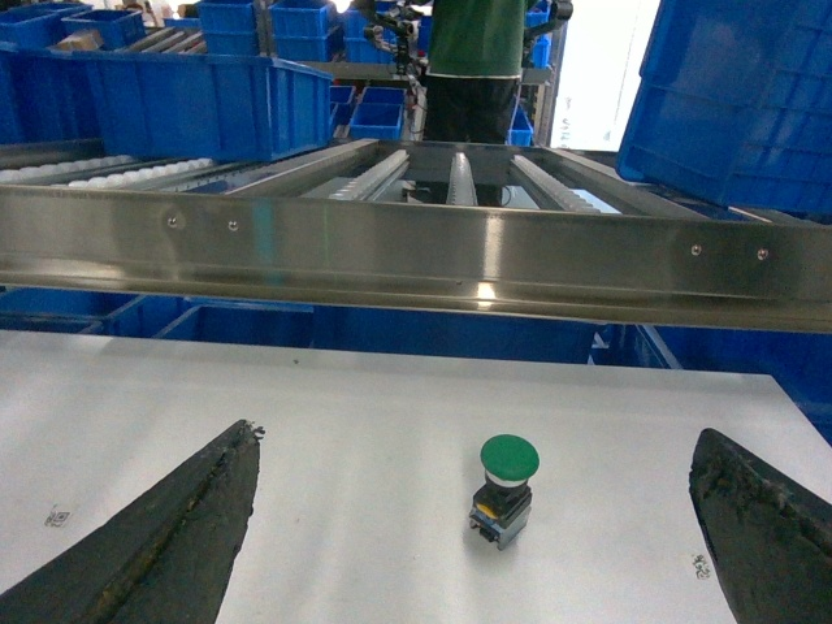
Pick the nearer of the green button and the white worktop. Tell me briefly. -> The green button is nearer.
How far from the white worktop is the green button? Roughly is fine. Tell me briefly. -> 141 mm
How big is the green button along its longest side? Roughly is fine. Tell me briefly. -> 74 mm.
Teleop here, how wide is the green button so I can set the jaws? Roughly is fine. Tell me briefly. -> Roughly 36 mm.
